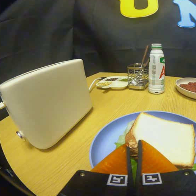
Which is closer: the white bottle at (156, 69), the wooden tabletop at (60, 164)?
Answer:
the wooden tabletop
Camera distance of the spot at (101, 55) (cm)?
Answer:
Its depth is about 86 cm.
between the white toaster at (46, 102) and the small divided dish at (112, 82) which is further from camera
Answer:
The small divided dish is the farther one.
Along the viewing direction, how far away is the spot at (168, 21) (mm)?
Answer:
Roughly 460 mm from the viewpoint.
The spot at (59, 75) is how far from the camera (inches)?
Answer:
The spot at (59, 75) sits about 9 in away.
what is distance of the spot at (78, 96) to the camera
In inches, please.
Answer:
I'd say 11 in.
